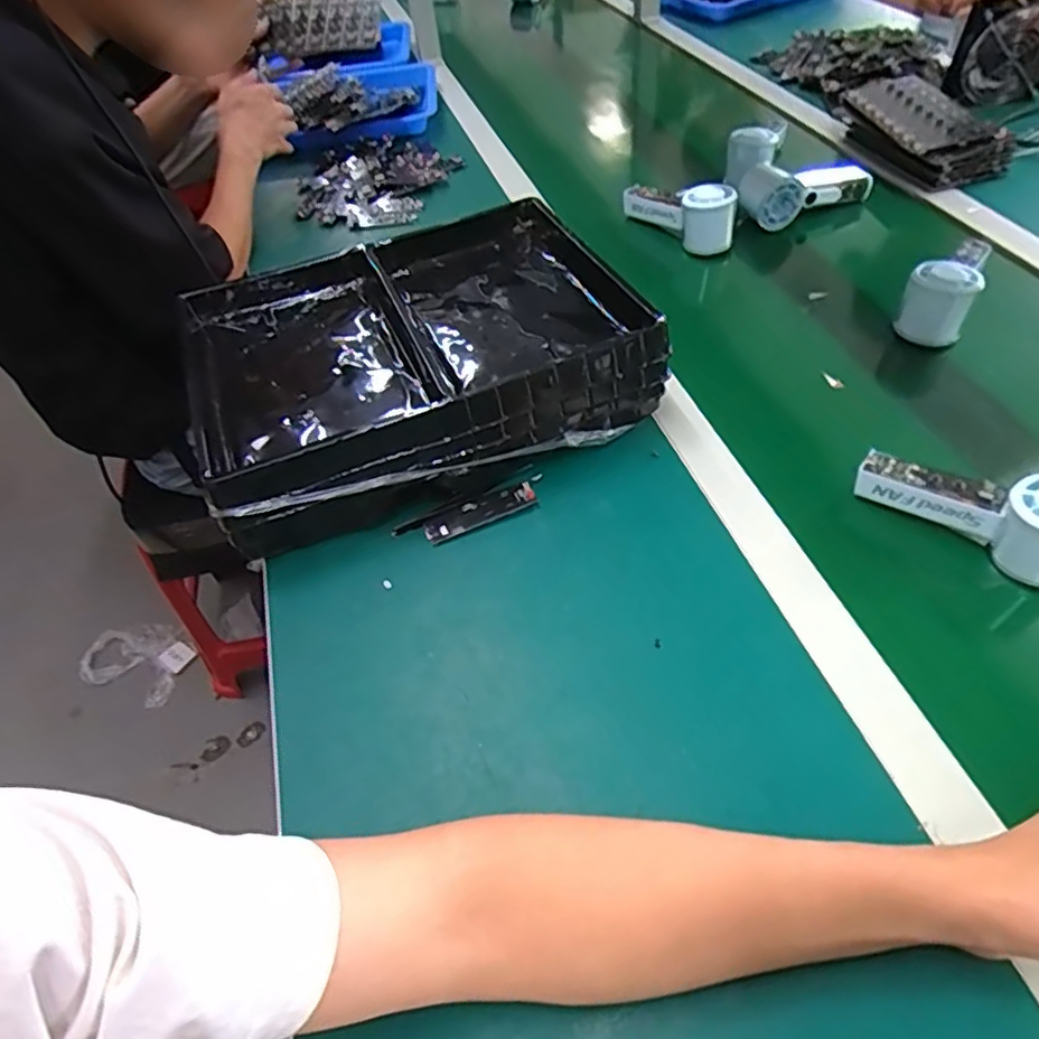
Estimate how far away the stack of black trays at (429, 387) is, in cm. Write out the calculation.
Endpoints: (123, 496), (669, 333)
Actual size ≈ 52.3 cm
Size in pixels = √((669 − 123)² + (496 − 333)²) = 570 px
Focal length ≈ 690 px
Distance = focal length × actual size / size in pixels = 690 × 52.3 / 570 = 63.3 cm
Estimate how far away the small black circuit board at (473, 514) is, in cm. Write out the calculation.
Endpoints: (426, 537), (533, 489)
Actual size ≈ 9.4 cm
Size in pixels = √((533 − 426)² + (537 − 489)²) = 117 px
Distance = focal length × actual size / size in pixels = 690 × 9.4 / 117 = 55.4 cm
